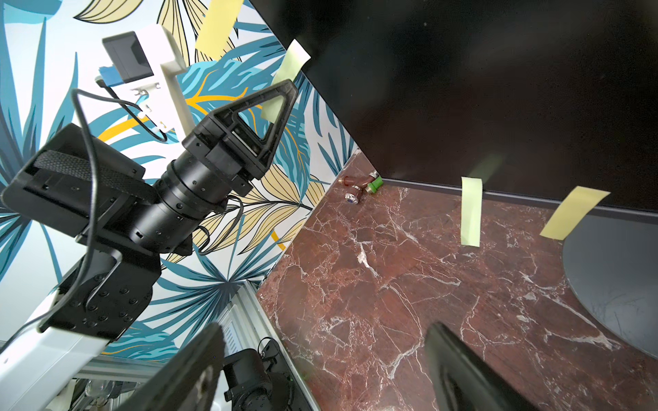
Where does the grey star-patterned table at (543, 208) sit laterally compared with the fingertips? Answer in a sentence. I can't spot any grey star-patterned table.
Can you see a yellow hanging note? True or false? true
